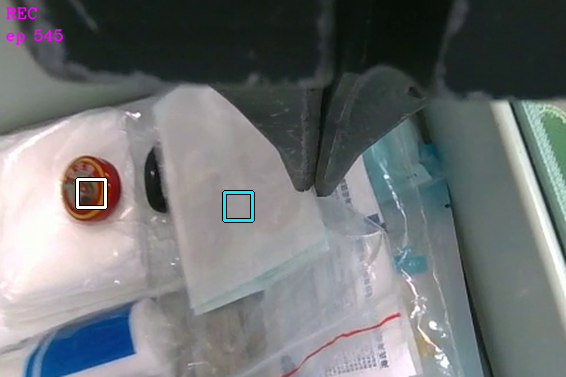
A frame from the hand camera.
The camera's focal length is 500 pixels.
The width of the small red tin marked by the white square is 24 mm.
